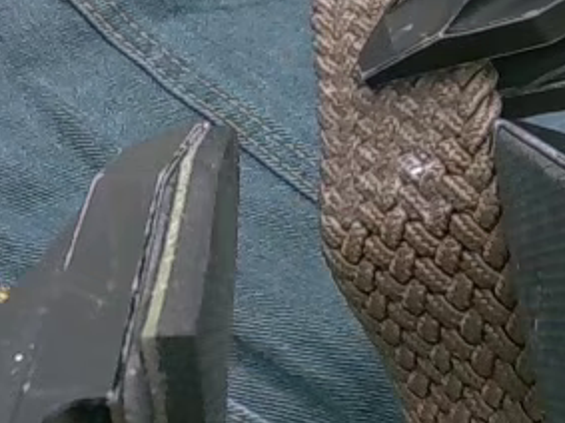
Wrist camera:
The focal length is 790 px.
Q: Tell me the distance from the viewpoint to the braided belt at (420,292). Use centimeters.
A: 10.4 centimeters
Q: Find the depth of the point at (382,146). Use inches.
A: 4.4 inches
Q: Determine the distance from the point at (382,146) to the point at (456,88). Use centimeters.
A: 1.4 centimeters
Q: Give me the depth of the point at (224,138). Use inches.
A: 3.5 inches
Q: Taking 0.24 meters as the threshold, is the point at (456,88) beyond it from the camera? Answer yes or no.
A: No
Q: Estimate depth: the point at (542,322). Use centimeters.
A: 8.5 centimeters
